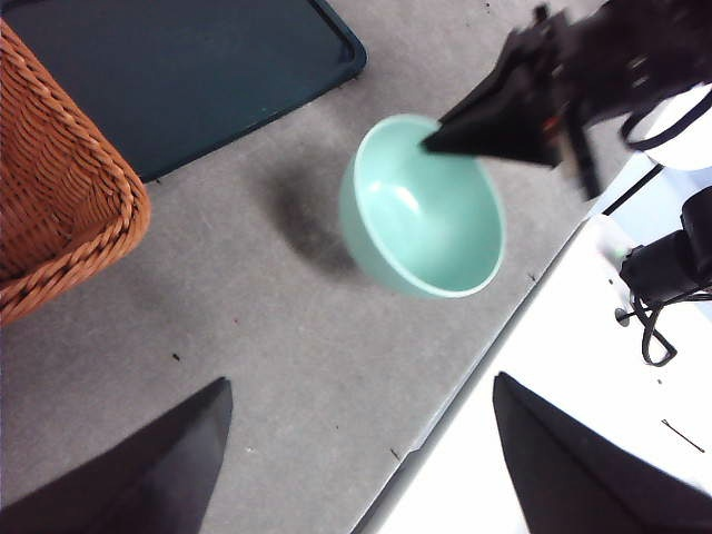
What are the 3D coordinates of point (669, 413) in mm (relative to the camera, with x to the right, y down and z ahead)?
(292, 140, 487)

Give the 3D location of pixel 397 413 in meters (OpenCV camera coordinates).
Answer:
(0.024, 0.104, 0.362)

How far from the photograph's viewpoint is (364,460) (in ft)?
1.109

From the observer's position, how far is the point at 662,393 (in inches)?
19.41

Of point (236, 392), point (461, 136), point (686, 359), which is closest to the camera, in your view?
point (236, 392)

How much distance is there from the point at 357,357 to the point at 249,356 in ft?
0.256

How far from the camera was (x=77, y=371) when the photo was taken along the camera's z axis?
284 mm

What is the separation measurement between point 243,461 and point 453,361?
177 millimetres

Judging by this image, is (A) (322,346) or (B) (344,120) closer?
(A) (322,346)

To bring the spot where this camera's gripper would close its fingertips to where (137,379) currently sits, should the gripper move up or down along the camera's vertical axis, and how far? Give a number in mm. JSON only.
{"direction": "down", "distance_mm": 36}

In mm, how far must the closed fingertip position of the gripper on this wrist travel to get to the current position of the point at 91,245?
194

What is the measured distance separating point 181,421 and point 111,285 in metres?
0.243

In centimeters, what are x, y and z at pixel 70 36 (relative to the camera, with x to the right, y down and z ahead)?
(-20.6, -16.2, 35.5)

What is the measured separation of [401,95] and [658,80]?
0.826 ft

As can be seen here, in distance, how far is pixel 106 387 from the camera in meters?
0.287

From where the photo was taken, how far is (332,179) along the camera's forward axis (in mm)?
415

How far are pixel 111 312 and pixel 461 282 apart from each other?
0.222 metres

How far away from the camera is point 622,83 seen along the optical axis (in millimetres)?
289

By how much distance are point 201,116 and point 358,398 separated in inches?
9.33

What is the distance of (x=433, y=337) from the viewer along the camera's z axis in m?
0.400

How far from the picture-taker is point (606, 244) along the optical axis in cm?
54.5

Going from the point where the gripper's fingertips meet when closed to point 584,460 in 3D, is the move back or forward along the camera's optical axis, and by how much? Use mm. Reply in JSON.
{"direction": "back", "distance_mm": 41}

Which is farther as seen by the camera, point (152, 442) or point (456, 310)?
point (456, 310)

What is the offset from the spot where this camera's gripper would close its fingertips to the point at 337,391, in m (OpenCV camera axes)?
(-0.019, 0.056, 0.225)

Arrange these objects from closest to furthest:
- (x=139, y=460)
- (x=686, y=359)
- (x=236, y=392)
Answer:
(x=139, y=460) → (x=236, y=392) → (x=686, y=359)

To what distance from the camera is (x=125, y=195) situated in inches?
10.60

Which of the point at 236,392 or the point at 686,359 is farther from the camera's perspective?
the point at 686,359
